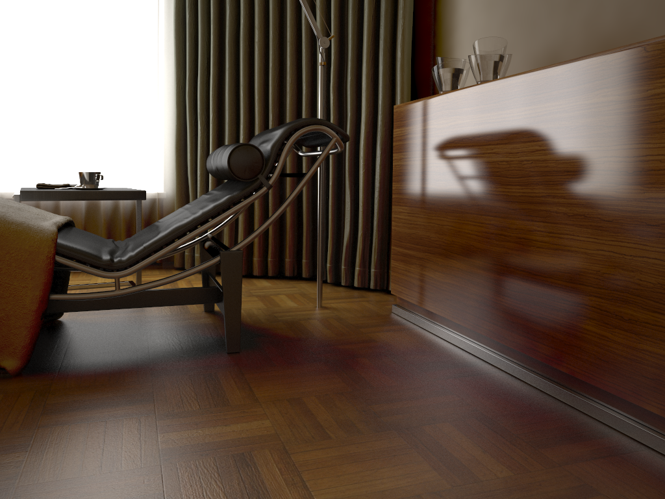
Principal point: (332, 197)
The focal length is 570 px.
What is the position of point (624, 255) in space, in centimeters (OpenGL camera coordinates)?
(67, -13, -132)

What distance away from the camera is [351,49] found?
2990 mm

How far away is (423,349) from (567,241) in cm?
70

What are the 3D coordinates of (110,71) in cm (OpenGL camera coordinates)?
(-134, 77, -348)

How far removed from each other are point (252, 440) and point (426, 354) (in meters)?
0.81

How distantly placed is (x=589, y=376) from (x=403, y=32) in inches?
76.7

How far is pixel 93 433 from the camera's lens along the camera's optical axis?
1.31 m

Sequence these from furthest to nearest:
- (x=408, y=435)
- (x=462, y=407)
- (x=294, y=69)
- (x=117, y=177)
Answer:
(x=117, y=177) → (x=294, y=69) → (x=462, y=407) → (x=408, y=435)

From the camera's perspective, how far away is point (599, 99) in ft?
4.54

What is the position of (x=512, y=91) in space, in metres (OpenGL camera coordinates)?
(0.53, 0.31, -1.70)

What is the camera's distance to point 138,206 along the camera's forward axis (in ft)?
9.24

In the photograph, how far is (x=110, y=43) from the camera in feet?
11.4

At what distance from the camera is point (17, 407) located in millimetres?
1444

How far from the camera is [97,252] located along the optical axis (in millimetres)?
1849

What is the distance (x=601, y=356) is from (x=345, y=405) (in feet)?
2.10

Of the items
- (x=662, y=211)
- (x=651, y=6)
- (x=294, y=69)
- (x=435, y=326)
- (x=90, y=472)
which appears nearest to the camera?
(x=90, y=472)

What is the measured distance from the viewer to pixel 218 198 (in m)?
2.02

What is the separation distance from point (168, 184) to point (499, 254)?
7.93 feet

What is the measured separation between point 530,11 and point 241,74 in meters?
1.63

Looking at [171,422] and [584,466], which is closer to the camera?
[584,466]

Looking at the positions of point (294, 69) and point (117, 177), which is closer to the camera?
point (294, 69)

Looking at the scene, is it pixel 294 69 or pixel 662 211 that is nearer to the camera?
pixel 662 211

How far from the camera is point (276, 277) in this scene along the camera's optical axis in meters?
3.35
